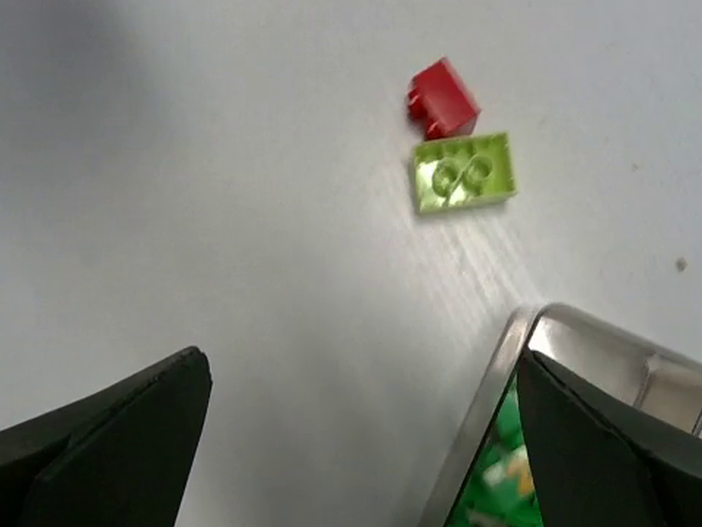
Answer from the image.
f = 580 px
**What's the depth to the spot at pixel (56, 166), in inches? Digits only.**
12.6

**Estimate the camera's range to the spot at pixel (632, 491). I need it in inches. Digits only.**
3.0

**Can you tell how far the spot at pixel (641, 53) is from the camera, in inches? Digits only.**
11.6

**Are the camera and the spot at pixel (395, 370) separated by more than 20 inches? (Y/N)**
N

**If I'm looking through this camera, how far away is the spot at pixel (339, 351), in inches? Digits only.**
11.7

